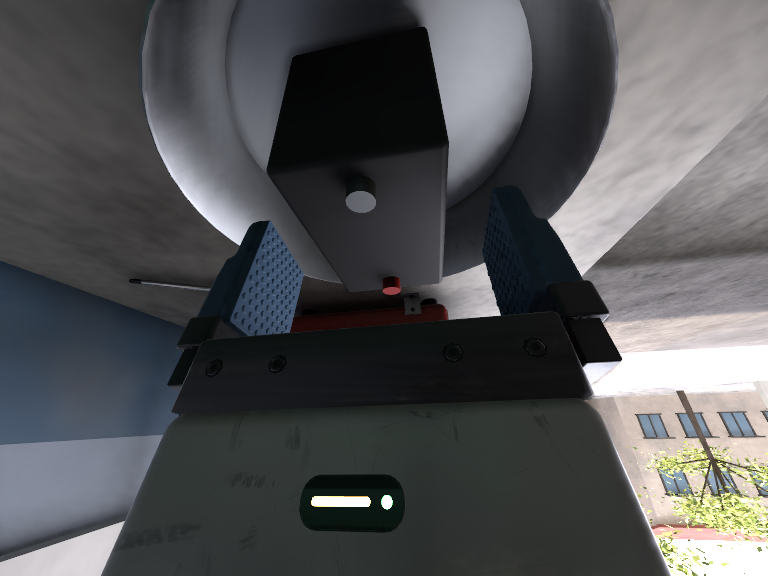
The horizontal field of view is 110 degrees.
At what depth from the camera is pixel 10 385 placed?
1.049 feet

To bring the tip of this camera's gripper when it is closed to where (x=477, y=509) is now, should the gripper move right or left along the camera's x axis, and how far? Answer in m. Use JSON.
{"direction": "right", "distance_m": 0.016}

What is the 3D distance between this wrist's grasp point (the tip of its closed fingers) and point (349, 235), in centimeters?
2.0

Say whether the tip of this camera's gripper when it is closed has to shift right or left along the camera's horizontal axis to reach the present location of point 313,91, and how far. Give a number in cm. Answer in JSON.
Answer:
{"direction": "left", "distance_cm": 3.1}

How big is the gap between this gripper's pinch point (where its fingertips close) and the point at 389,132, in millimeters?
44

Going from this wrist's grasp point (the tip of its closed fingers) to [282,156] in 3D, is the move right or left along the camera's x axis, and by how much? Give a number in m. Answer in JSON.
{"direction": "left", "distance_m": 0.039}

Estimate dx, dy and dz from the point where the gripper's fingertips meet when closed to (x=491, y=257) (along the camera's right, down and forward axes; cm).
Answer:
(4.8, 1.1, -0.9)

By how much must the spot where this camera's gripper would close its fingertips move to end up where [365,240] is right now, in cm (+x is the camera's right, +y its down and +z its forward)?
(-0.9, -0.1, 1.4)

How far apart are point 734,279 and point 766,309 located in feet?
5.059

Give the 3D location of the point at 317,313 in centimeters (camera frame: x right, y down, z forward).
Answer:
(-12.0, 4.6, 48.8)

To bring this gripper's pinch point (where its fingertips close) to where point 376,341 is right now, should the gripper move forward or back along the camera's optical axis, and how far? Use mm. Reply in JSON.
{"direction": "back", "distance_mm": 62}

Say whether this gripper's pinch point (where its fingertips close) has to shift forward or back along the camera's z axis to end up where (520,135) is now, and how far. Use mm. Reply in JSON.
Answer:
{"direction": "forward", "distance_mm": 52}

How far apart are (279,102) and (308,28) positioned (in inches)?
1.68

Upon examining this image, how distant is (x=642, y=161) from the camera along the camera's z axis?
0.687 ft

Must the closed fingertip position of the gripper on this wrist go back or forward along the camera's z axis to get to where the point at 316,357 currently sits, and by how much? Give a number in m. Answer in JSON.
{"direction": "back", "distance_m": 0.062}

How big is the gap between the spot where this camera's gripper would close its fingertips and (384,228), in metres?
0.008

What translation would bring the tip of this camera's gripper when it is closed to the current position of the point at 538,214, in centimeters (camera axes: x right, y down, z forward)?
(10.4, -2.5, 5.2)

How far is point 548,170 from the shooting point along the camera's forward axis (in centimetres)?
16.6

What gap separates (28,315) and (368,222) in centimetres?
49.0

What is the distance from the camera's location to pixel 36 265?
322 mm
